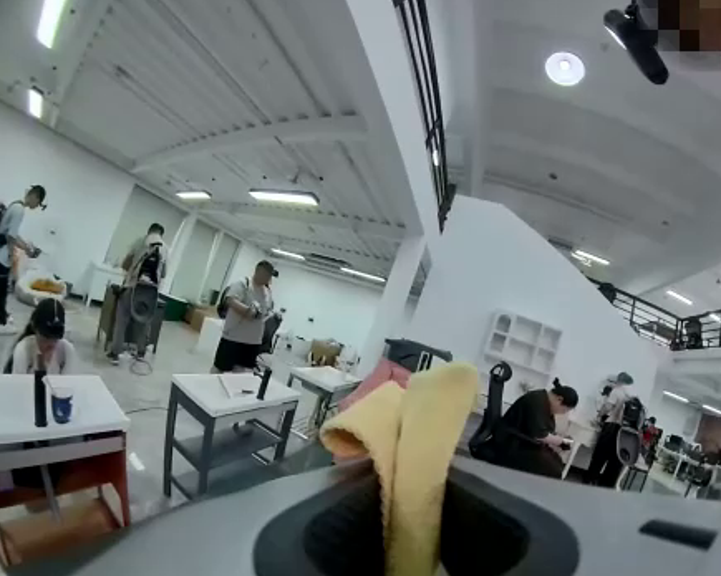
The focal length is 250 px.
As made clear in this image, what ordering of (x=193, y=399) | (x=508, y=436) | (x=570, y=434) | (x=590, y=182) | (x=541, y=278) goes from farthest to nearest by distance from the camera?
(x=590, y=182) > (x=541, y=278) > (x=570, y=434) > (x=508, y=436) > (x=193, y=399)

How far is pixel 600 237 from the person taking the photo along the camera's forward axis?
5690 millimetres

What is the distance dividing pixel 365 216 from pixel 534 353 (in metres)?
3.203

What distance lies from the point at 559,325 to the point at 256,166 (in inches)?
190.03

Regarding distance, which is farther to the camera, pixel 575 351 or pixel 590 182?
pixel 590 182

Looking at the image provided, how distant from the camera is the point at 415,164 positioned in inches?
85.41

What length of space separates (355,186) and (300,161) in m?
0.715

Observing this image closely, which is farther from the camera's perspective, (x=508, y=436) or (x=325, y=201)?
(x=325, y=201)

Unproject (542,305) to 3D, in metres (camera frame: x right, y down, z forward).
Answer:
(2.654, 0.168, 3.062)

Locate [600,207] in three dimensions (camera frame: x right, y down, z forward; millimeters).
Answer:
(6254, -2536, 4868)

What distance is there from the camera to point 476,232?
3.830 m

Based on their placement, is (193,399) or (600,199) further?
(600,199)

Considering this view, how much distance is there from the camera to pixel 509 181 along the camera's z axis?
19.966 feet

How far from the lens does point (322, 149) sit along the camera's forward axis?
2.605m

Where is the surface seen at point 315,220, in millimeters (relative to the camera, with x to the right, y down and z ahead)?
(-763, -1140, 4319)

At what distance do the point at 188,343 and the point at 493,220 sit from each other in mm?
5802

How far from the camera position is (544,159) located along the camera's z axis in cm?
481.0

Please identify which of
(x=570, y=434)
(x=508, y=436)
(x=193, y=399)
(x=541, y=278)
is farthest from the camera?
(x=541, y=278)

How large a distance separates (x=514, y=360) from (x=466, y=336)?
76.9 centimetres

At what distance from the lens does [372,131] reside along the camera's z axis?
1749mm

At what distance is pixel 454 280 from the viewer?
3686 mm

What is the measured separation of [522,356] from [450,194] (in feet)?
10.548

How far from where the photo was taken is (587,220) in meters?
5.515
